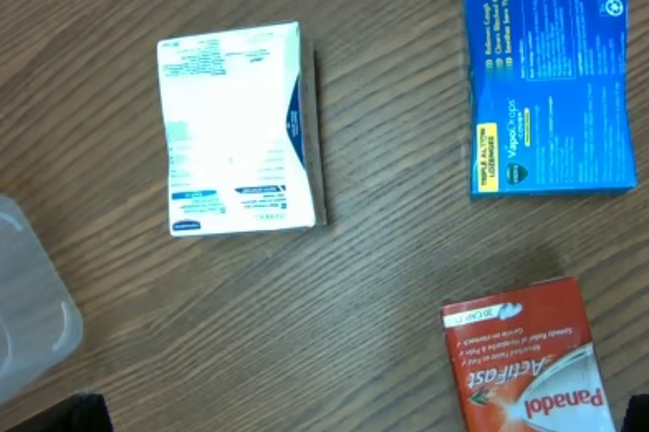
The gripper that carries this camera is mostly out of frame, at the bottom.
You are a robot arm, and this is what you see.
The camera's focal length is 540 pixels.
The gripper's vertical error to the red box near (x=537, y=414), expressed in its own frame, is 12 cm down.
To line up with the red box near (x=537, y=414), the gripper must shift right.
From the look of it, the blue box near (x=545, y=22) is 27 cm from the camera.
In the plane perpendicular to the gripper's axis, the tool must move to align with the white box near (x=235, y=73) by 7 cm left and 3 cm up.
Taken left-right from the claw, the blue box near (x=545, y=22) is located 9 cm right.
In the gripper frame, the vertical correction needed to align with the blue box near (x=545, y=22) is 5 cm up.
